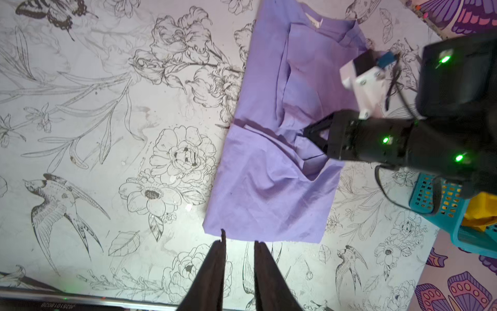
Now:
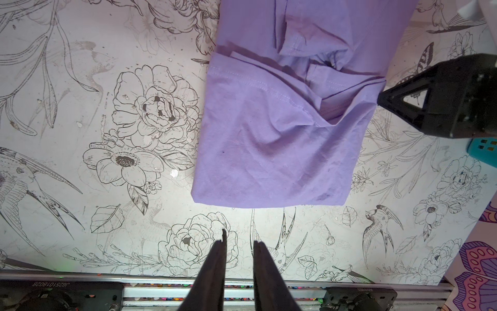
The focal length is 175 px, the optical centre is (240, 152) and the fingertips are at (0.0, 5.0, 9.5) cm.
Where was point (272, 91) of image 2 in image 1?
[270, 151]
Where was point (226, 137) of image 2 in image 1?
[234, 182]
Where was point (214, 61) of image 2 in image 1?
[232, 129]
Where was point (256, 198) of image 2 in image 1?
[253, 232]
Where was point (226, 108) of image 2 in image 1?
[237, 161]
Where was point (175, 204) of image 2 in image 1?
[185, 233]
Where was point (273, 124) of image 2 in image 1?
[269, 175]
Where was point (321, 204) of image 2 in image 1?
[302, 241]
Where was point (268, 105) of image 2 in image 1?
[266, 161]
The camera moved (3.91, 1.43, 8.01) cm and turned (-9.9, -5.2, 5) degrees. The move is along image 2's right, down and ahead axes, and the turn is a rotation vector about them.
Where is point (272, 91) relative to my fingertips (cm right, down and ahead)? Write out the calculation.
In image 1: (270, 151)
Lens distortion: small, but non-square pixels can throw off triangulation
Estimated depth ≈ 22.6 cm
Right of the camera ≈ 4.1 cm
Down from the camera ≈ -7.5 cm
From the fingertips = (right, down, depth) − fingertips = (4.1, -7.5, 22.6) − (0.0, 5.0, 9.5) = (4.1, -12.5, 13.1) cm
Between the fingers? no
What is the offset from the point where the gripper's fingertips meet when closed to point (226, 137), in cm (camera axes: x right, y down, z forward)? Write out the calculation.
In image 1: (234, 182)
Lens distortion: small
Corrected for the turn = (234, 182) rotated by (9.9, 5.2, -5) degrees = (251, 151)
Shift in x = 251 − 226 = 25 px
Pixels from centre = 251 − 240 = 11 px
Depth = (focal length × move right − pixels from centre × move ahead) ÷ shift = (175 × 3.91 − 11 × 8.01) ÷ 25 = (684.25 − 88.11) ÷ 25 = 596.14 ÷ 25 = 23.8 cm
Right of the camera = (x − centre x) × depth ÷ focal length = (226 − 240) × 23.8 ÷ 175 = -1.9 cm
Down from the camera = (y − centre y) × depth ÷ focal length = (137 − 152) × 23.8 ÷ 175 = -2.0 cm
From the fingertips = (right, down, depth) − fingertips = (-1.9, -2.0, 23.8) − (0.0, 5.0, 9.5) = (-1.9, -7.0, 14.3) cm
Between the fingers? no
